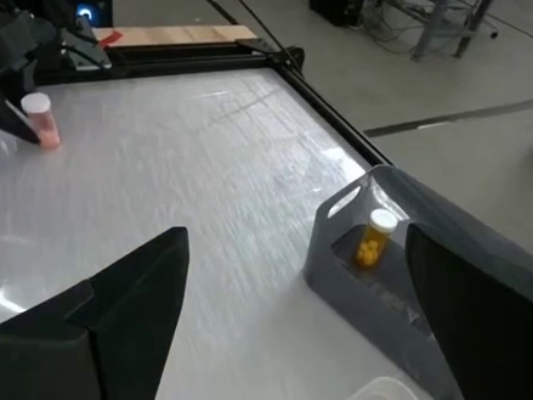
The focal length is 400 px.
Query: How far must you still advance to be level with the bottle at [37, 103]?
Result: around 329mm
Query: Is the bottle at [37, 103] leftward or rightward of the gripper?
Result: left
